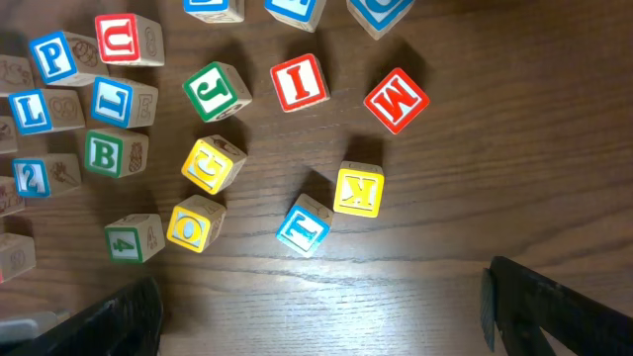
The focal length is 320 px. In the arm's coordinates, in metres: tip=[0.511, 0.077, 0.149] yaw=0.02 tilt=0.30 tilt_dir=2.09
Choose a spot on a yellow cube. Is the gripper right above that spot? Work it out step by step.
Yellow cube: at (361, 178)
Spot straight below the gripper: (340, 197)
Error right in the picture ≈ 0.013 m
Error up in the picture ≈ 0.014 m
Picture right, in the arm's axes = (cos(yaw), sin(yaw)) = (cos(0.02), sin(0.02)) = (1.000, 0.020)
Picture up, in the arm's axes = (-sin(yaw), cos(yaw)) = (-0.020, 1.000)
Move = error right × picture right + error up × picture up = 0.013 × (1.000, 0.020) + 0.014 × (-0.020, 1.000) = (0.013, 0.014) m
New position = tip + move = (0.511, 0.077) + (0.013, 0.014) = (0.524, 0.091) m
Distance to move = √(0.013² + 0.014²) = 0.019 m
Lined up (within 0.02 m)? 0.019 < 0.02, so yes
